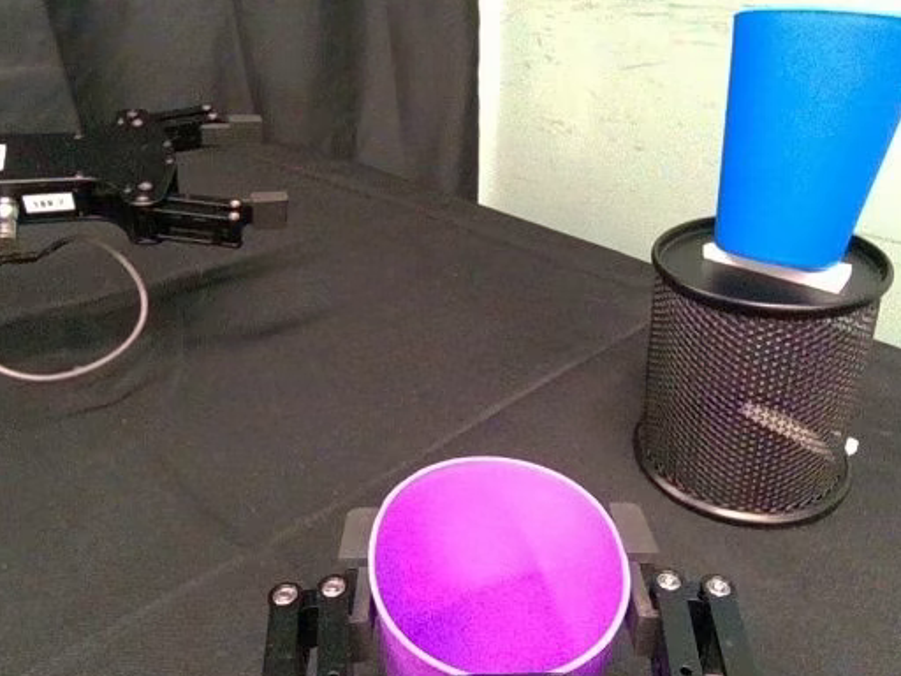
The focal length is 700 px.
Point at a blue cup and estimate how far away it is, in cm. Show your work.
Position in the image: (817, 131)
Endpoints: (807, 284), (838, 9)
Span in pixels = √((838 − 807)² + (284 − 9)²) = 277 px
Physical span ≈ 9.1 cm
Distance = focal length × physical span / span in pixels = 700 × 9.1 / 277 = 23.0 cm
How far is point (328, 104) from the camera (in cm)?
89.7
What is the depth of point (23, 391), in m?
0.374
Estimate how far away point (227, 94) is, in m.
0.822
